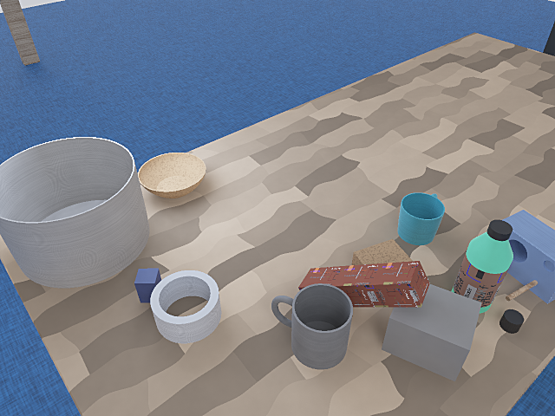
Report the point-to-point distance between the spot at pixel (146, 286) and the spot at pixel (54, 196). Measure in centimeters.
32.3cm.
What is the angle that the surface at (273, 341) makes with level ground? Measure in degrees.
0 deg.
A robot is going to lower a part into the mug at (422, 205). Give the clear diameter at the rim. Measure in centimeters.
7.1cm.
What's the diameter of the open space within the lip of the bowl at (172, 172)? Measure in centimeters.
13.2cm.
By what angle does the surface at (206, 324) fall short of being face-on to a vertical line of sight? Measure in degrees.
90 deg.
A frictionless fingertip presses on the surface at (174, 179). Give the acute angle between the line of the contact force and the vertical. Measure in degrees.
2 deg.
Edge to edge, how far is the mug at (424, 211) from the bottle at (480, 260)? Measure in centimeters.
9.3cm.
